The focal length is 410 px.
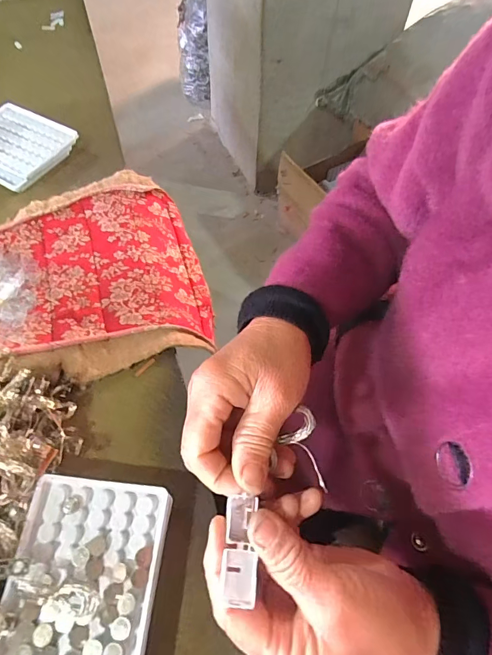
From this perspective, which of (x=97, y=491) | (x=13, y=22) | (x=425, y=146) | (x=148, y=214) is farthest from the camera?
(x=13, y=22)

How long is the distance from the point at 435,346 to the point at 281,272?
12.1cm

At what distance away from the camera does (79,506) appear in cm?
29.3

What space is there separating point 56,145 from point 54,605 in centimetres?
48.0

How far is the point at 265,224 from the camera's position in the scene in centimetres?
139.8

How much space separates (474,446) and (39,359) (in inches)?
13.18

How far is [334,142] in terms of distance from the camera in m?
1.261

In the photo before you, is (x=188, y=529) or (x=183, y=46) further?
(x=183, y=46)

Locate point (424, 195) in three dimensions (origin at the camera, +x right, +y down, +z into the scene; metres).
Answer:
(0.129, -0.096, 0.294)

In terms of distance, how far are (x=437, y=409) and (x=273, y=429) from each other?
11.6 cm

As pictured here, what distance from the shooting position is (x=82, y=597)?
0.874ft

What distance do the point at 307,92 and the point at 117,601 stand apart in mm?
1274

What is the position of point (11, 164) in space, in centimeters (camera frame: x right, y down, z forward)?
(-28.4, -19.8, 47.3)

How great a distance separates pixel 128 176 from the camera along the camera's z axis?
0.474 meters

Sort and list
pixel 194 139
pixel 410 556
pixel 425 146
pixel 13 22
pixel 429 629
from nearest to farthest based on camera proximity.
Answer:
pixel 429 629, pixel 425 146, pixel 410 556, pixel 13 22, pixel 194 139

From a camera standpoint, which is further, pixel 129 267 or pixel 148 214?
pixel 148 214

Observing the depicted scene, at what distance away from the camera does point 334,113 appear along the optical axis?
1.139m

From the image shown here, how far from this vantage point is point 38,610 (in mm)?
264

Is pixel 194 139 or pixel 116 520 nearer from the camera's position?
pixel 116 520

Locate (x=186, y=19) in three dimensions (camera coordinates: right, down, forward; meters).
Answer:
(-0.234, -1.221, 1.534)

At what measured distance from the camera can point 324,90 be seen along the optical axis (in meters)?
1.162

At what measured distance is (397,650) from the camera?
0.225 metres

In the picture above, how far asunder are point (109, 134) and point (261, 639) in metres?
0.587
